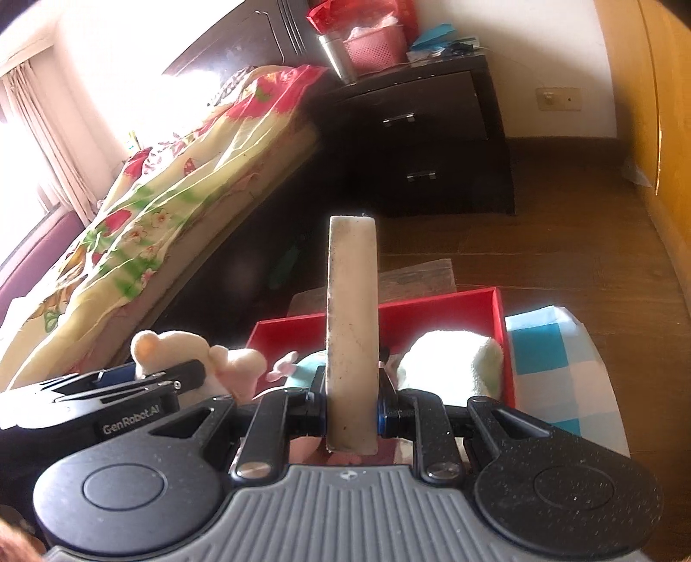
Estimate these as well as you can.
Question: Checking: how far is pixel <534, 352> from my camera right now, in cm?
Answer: 28.2

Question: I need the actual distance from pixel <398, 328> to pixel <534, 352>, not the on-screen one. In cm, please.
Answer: 14.6

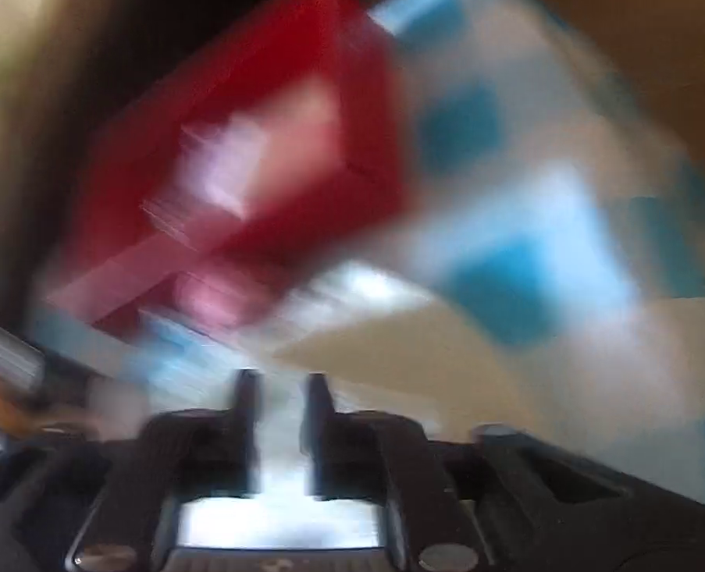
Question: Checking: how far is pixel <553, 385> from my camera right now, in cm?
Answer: 24.2

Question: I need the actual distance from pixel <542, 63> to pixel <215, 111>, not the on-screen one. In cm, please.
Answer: 28.2

